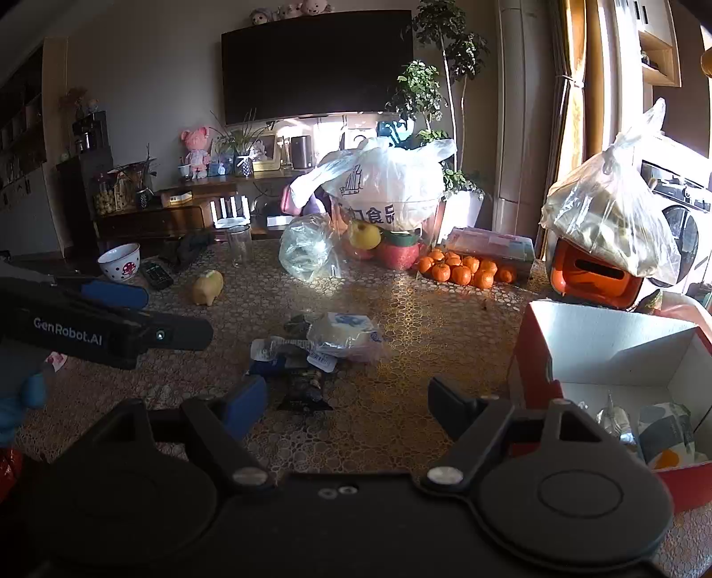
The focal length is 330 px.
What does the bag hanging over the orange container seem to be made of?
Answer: It seems to be made of thin, translucent plastic.
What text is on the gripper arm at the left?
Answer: It reads "GenRobot.AI" in white letters.
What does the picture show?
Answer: A robot gripper is over a patterned table holding wrapped items, small orange fruits, plastic bags and an open red and white box, with a TV and plants in the living room behind.
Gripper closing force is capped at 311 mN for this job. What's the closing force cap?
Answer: The closing force is capped at 311 mN.
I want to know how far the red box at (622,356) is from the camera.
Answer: ~12.0 inches.
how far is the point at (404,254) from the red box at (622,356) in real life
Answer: ~16.3 inches.
